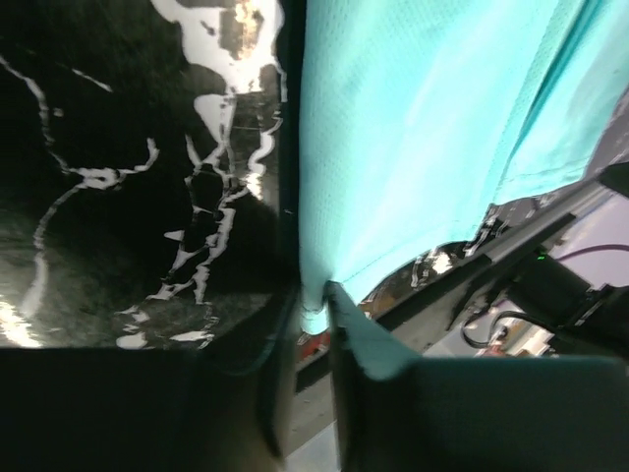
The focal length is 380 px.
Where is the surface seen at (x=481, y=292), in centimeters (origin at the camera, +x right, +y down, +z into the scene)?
(15.6, 5.0, 36.2)

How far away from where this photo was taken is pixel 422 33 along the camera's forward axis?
0.10m

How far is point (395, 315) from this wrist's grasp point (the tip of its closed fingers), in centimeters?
15.3

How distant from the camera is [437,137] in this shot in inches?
5.40

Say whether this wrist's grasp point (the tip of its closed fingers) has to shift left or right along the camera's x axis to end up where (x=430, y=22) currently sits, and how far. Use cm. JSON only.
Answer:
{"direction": "right", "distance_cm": 3.2}

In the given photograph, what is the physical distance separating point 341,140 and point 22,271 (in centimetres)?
8.0

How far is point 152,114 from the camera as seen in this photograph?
0.244 ft

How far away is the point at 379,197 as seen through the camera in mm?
137

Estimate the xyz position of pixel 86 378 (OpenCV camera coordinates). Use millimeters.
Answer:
(-20, 12, 33)

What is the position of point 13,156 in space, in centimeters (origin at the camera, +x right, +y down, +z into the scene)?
(-5.1, -1.4, 6.4)

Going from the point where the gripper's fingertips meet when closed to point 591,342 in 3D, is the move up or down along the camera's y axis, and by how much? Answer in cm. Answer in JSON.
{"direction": "down", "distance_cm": 7.0}

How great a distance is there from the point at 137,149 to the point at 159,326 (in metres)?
0.06

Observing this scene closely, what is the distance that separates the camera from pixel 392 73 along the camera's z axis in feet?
0.33

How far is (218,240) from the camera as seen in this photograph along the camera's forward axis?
0.357 ft

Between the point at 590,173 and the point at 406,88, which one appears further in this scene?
the point at 590,173

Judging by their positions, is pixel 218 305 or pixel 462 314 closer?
pixel 218 305

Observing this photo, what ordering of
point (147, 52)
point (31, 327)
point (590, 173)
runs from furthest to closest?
point (590, 173), point (31, 327), point (147, 52)

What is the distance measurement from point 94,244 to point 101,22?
0.05 metres

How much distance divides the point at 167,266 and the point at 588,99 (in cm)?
23.0

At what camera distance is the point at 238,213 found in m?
0.11

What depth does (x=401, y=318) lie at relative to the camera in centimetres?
28.8

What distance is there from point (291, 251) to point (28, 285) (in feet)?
0.25

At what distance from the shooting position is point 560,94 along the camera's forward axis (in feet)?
0.59

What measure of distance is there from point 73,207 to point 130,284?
29 mm

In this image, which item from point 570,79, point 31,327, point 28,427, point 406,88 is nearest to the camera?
point 28,427

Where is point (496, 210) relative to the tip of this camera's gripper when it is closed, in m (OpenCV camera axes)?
(0.123, -0.039, 0.107)

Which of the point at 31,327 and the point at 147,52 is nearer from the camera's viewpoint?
the point at 147,52
